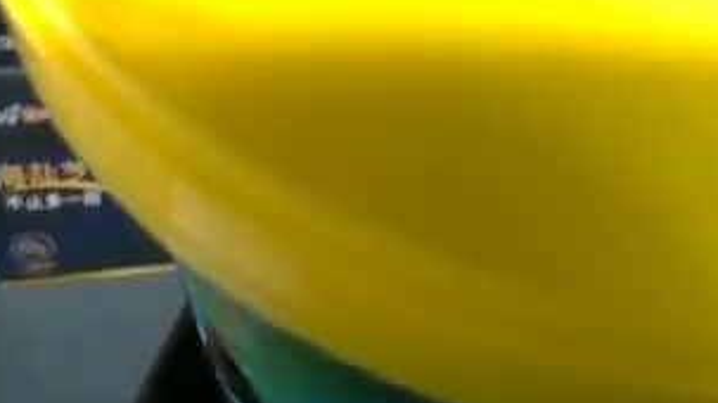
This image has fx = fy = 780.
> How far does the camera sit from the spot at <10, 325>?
29.2 cm, roughly.
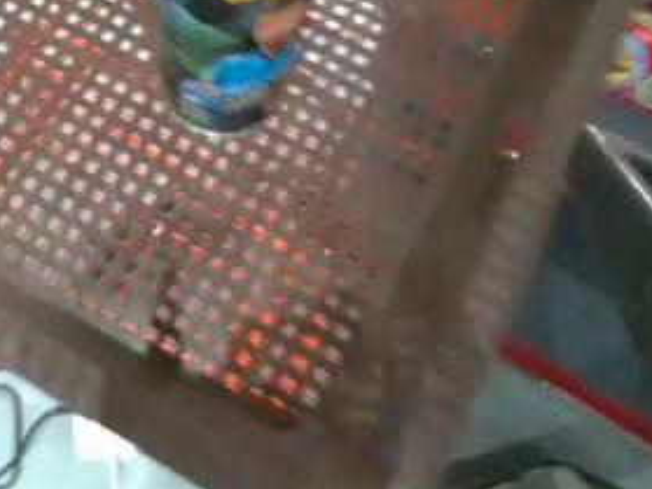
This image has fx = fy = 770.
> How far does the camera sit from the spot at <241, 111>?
34.7 cm, roughly.
